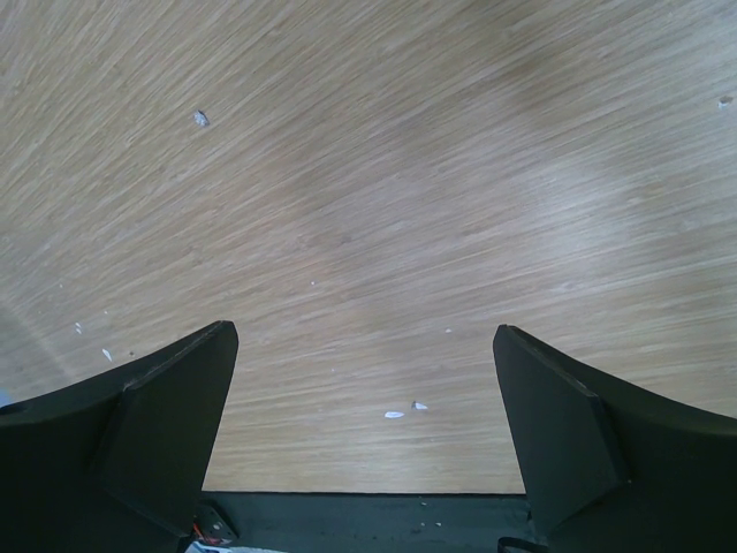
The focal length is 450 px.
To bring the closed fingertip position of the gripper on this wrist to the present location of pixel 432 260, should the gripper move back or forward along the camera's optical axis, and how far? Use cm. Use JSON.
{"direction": "forward", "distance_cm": 13.1}

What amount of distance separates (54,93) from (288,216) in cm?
20.7

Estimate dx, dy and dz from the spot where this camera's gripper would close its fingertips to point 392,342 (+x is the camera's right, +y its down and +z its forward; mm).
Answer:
(19, 30, 178)

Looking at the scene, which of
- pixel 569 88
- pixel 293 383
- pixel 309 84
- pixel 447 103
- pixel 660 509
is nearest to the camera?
pixel 660 509

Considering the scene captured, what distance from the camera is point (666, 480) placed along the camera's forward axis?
0.204ft

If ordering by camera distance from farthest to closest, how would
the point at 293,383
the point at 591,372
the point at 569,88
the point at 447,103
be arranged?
the point at 293,383 > the point at 447,103 > the point at 569,88 > the point at 591,372

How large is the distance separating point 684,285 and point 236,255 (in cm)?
28.9

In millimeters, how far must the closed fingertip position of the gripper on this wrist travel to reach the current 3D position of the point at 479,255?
138

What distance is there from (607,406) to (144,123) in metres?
0.34

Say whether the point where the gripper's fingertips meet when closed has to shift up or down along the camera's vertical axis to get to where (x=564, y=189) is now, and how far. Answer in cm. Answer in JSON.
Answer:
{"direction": "up", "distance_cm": 6.2}

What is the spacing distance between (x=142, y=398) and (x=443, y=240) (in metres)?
0.21

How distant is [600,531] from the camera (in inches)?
3.21

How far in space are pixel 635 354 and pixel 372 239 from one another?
0.17 metres

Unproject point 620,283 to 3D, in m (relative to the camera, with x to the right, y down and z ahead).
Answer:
(0.135, 0.004, 0.242)

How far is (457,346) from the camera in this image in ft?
1.00

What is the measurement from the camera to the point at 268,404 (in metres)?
0.43

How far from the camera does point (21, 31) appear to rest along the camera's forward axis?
0.32 meters

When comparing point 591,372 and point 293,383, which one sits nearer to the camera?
point 591,372

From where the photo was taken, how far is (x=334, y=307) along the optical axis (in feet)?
1.09

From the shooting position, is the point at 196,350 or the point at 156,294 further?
the point at 156,294

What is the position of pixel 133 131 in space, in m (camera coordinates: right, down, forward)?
(-0.172, -0.104, 0.324)

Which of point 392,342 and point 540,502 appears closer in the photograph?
point 540,502

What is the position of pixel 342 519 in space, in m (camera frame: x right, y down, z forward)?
(-0.029, 0.258, 0.477)

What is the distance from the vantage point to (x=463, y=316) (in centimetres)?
29.2

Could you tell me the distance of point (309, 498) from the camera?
1.588 feet

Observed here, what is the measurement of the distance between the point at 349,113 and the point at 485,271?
4.76 inches

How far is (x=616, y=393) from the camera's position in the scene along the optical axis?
8.5 centimetres
